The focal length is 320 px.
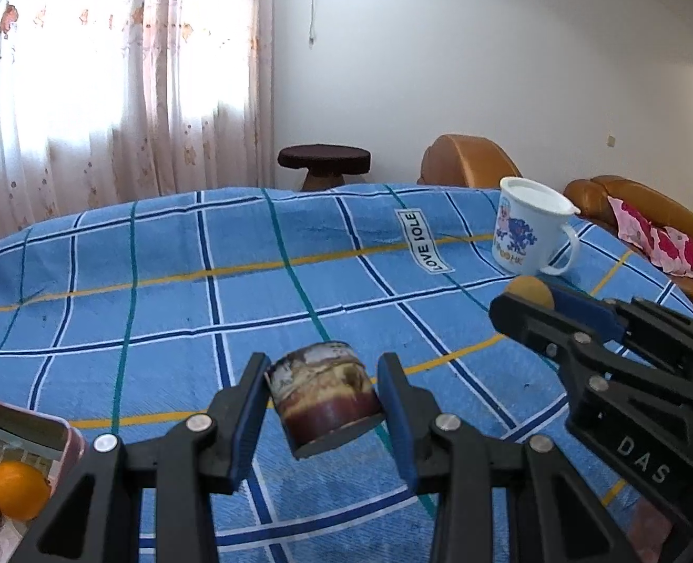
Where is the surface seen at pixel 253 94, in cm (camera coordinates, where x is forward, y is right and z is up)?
(182.9, -60.5, 125.4)

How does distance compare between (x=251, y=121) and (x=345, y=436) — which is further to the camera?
(x=251, y=121)

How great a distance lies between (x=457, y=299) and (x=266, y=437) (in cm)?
21.1

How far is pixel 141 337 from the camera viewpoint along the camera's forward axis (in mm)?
213

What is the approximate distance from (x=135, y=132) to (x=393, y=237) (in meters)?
1.21

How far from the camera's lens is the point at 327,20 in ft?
5.96

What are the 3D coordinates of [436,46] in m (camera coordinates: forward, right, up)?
(1.818, 0.692, 1.701)

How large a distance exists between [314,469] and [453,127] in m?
2.47

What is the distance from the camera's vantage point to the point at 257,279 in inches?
11.53

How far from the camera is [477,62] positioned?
1.83 metres

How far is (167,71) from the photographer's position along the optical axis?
3.441 ft

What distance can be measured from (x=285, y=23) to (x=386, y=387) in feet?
8.82

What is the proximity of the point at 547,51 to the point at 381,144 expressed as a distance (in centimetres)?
163.9

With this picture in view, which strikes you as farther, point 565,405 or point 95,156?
point 95,156

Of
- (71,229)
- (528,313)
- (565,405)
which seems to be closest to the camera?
(528,313)

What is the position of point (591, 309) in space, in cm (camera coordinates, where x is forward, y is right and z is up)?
(11.9, 11.6, -1.3)

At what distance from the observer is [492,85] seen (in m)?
1.90

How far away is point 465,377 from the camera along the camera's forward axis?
0.21m

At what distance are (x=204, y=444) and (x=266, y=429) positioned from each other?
4.13 inches

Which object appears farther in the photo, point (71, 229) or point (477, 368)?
point (71, 229)

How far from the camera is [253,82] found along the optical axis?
179.1 cm

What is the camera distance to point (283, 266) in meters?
0.31

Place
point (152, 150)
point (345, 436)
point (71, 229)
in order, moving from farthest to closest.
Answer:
point (152, 150), point (71, 229), point (345, 436)
